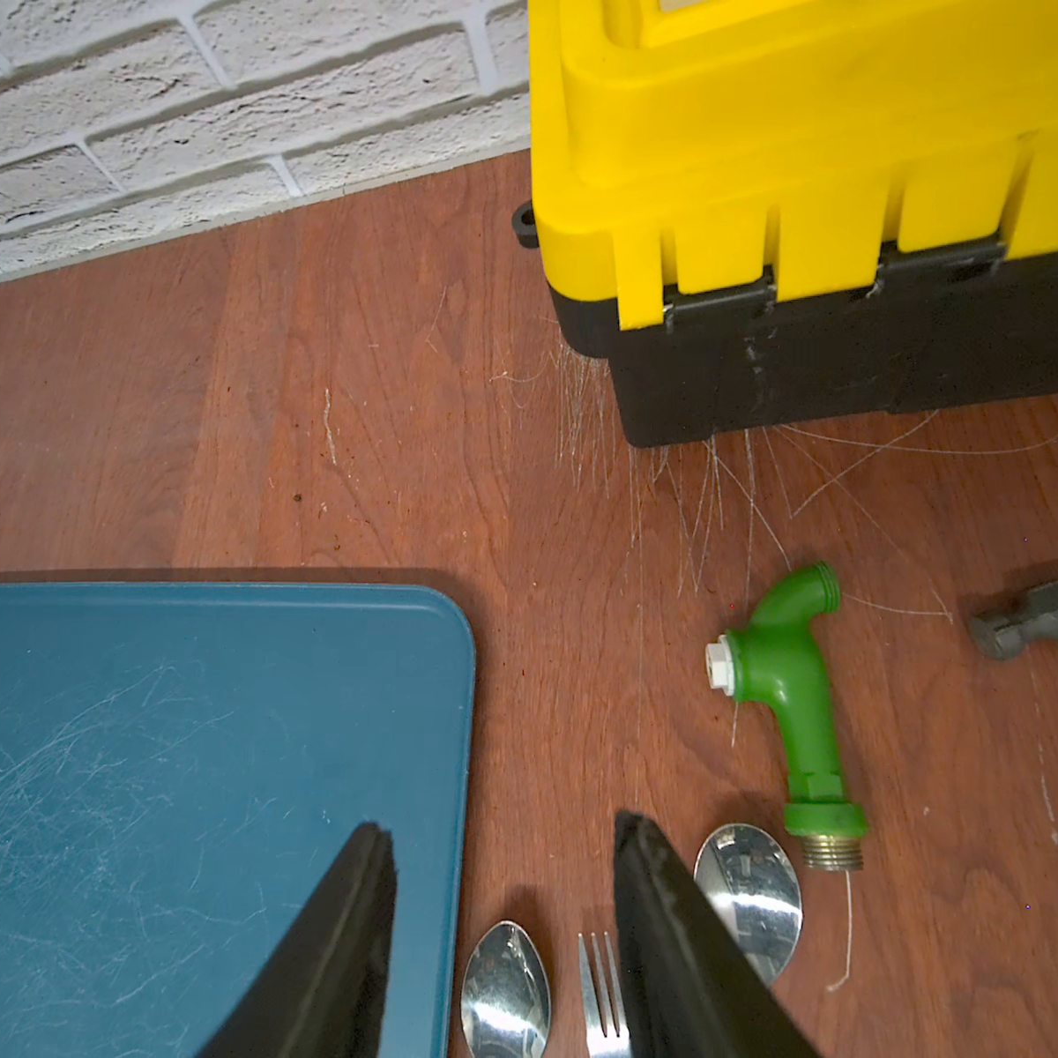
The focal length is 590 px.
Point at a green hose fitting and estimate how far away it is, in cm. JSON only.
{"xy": [763, 659], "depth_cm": 22.5}
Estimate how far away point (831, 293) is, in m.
0.162
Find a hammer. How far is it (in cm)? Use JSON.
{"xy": [1057, 611], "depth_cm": 21.3}
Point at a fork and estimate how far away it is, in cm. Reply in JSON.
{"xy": [604, 1016], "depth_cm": 22.1}
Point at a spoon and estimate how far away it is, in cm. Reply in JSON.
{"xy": [504, 989], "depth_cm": 22.0}
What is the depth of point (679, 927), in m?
0.076
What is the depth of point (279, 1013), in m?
0.061
